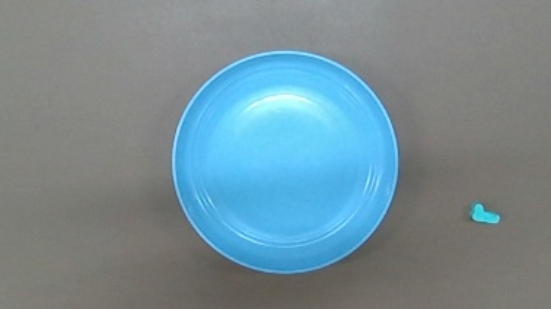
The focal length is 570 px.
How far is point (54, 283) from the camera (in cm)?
53.8
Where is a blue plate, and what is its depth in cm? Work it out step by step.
Position in the image: (284, 145)
Endpoints: (172, 162), (397, 162)
Apparent span = 397 - 172 = 225 px
Actual span ≈ 19.7 cm
Depth = focal length × actual span / apparent span = 570 × 19.7 / 225 = 49.9 cm
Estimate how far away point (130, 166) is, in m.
0.523
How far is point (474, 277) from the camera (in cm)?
53.0
